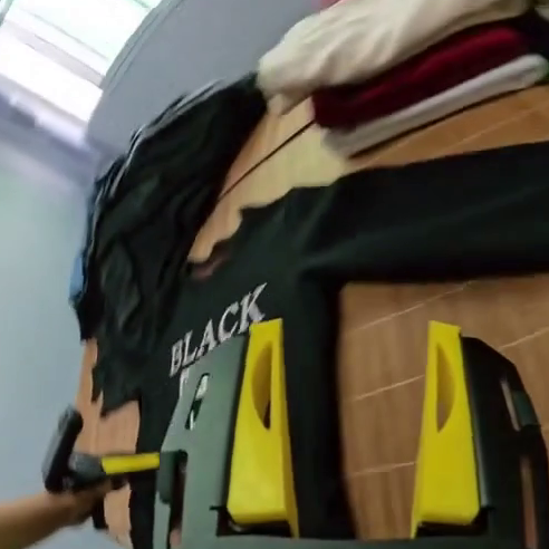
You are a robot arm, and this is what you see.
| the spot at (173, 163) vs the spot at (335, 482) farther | The spot at (173, 163). |
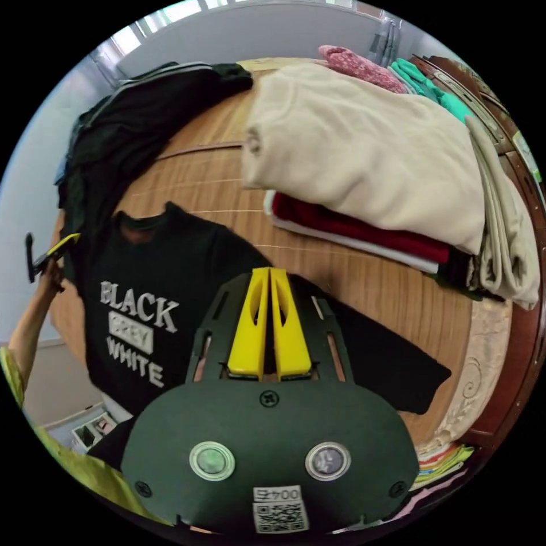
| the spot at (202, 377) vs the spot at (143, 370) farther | The spot at (143, 370). |
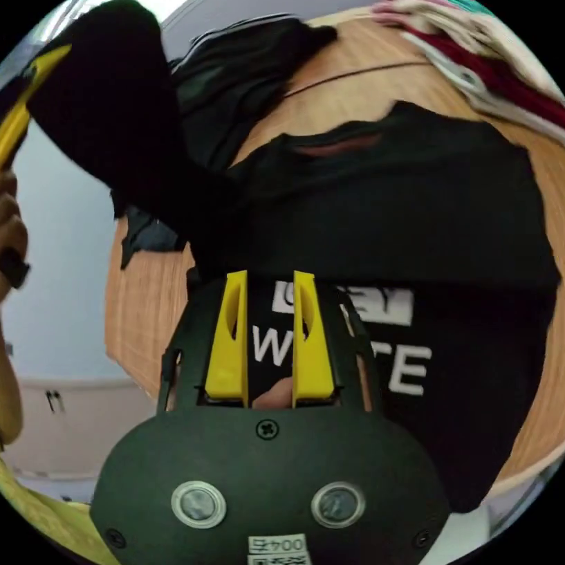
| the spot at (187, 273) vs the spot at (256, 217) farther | The spot at (187, 273). |
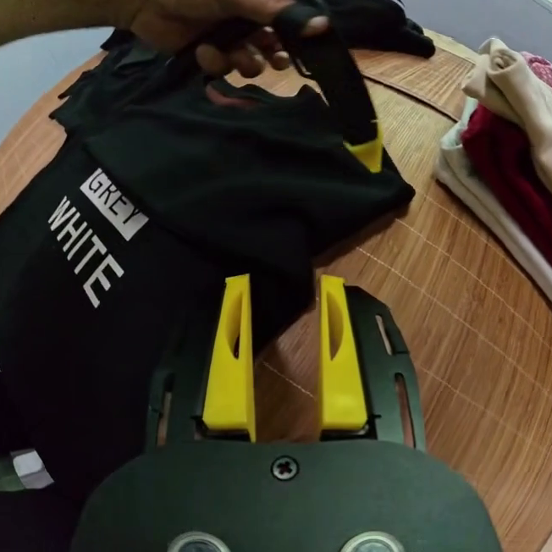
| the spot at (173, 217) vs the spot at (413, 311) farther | The spot at (173, 217). |
